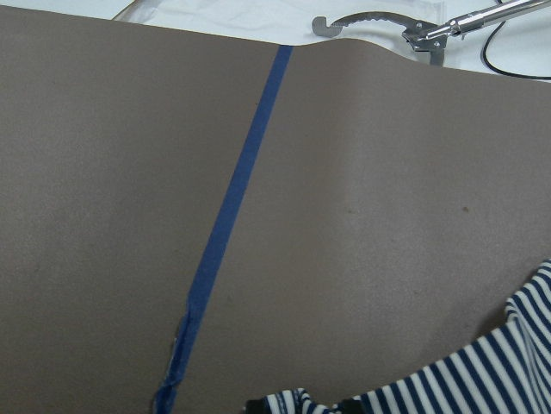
* **point column 318, row 193 distance to camera:** 0.218 metres
* **point column 463, row 350 / point column 471, row 161 distance:** 0.114 metres
* **sensor-to-point column 163, row 103 distance:** 0.257 metres
* **further back: point column 463, row 350 or point column 471, row 161:** point column 471, row 161
* **lens-to-point column 333, row 206 distance:** 0.214 metres
* **point column 506, row 220 range from camera:** 0.209 metres
